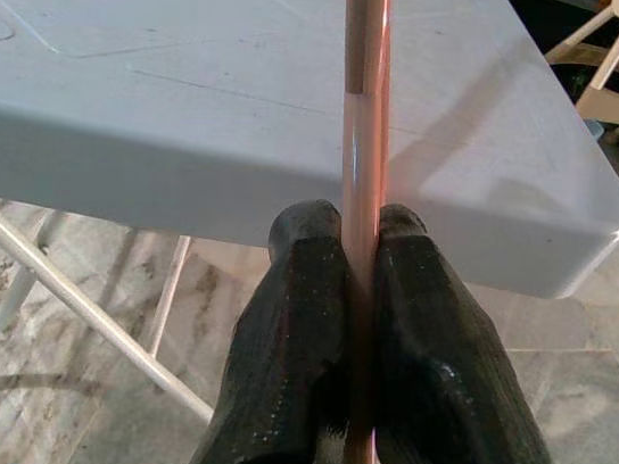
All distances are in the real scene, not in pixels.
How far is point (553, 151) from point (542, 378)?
0.98 metres

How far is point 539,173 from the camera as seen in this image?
0.17m

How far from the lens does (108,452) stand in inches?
29.65

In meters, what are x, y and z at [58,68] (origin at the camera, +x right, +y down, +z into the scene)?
(-0.082, -0.053, 0.152)

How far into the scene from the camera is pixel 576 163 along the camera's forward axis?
18.0 centimetres

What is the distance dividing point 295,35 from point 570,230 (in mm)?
138

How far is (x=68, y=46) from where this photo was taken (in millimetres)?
161

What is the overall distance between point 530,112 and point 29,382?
0.88 meters

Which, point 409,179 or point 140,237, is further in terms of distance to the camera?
point 140,237

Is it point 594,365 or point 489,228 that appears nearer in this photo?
point 489,228

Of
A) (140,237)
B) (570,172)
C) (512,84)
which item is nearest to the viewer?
(570,172)

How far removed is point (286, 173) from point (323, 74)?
0.194 ft

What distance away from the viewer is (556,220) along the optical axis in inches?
6.32

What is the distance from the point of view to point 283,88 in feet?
0.56

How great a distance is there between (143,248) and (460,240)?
946 millimetres

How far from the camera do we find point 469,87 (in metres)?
0.20

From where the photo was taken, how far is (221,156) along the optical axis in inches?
5.72

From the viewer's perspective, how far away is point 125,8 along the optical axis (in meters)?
0.19

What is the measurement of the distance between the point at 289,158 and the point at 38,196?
84mm

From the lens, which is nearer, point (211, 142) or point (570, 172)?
point (211, 142)

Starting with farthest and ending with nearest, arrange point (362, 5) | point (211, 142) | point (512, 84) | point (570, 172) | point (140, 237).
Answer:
point (140, 237)
point (512, 84)
point (570, 172)
point (211, 142)
point (362, 5)

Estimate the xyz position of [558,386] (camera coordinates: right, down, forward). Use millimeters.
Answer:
(542, 337, 995)

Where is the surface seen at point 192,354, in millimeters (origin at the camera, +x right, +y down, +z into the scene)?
(-220, 231, 882)
